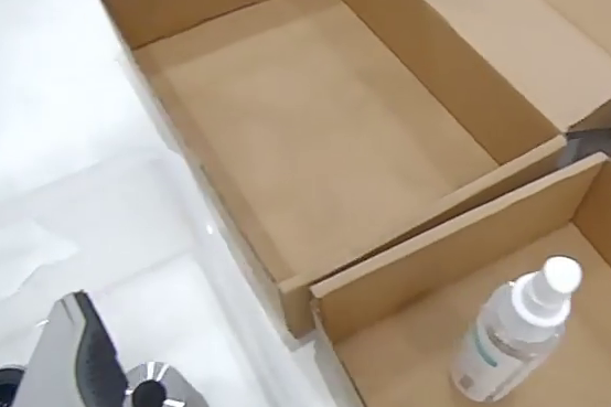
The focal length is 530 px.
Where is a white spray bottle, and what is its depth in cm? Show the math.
Pixel: (518, 327)
Edge pixels: (490, 297), (547, 355)
Span in the image = sqrt((547 - 490)**2 + (355 - 297)**2) = 81 px
True span ~ 3.7 cm
Depth = focal length * true span / span in the image = 530 * 3.7 / 81 = 24.2 cm
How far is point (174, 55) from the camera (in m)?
0.453
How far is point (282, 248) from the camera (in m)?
0.366
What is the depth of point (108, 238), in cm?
32.3
